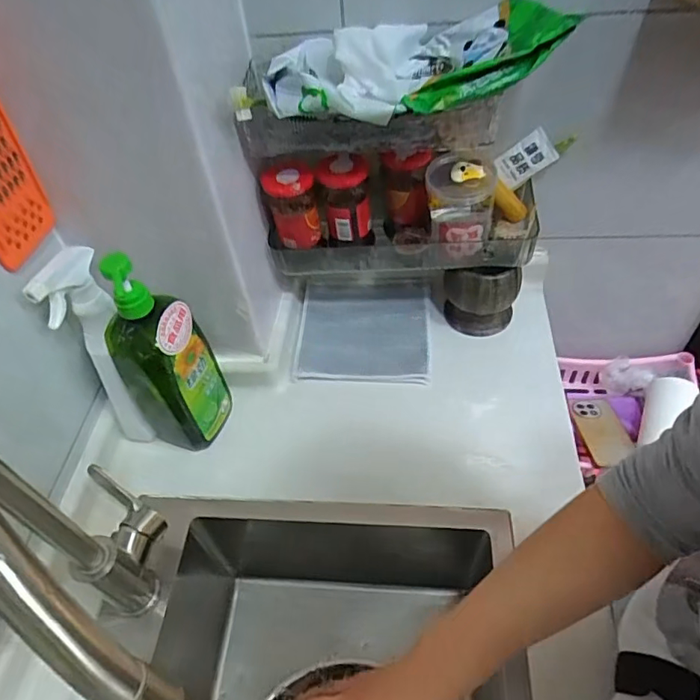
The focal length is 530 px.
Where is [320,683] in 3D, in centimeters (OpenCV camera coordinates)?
(-2.6, 28.8, 45.9)

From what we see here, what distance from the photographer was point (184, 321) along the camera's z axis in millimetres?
578

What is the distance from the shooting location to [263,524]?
25.25 inches

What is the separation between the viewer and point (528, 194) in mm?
727

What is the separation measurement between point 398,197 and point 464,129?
0.14m

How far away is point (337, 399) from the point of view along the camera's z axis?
753 millimetres

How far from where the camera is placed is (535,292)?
2.728ft

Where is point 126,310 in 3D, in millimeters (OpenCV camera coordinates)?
(-226, -40, 538)

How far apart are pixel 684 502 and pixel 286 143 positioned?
0.50 m

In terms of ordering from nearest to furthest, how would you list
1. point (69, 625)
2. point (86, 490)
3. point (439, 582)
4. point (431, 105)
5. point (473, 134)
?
point (69, 625), point (431, 105), point (473, 134), point (86, 490), point (439, 582)

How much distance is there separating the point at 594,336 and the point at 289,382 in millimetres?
650

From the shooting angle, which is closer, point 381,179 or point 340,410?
point 381,179

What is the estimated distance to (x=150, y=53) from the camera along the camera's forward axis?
1.390ft

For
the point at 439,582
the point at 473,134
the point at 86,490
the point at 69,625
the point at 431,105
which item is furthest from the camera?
the point at 439,582

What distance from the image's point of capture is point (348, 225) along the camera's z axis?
0.70 metres

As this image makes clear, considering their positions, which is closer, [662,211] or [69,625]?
[69,625]

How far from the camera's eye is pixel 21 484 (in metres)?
0.39

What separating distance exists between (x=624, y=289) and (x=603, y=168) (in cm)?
35.7

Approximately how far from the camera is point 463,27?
565 millimetres

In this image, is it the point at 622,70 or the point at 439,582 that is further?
the point at 439,582

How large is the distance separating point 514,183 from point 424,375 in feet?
0.94

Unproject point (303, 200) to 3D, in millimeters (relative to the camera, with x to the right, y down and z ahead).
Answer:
(-58, -184, 655)

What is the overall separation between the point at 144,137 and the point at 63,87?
0.238 ft
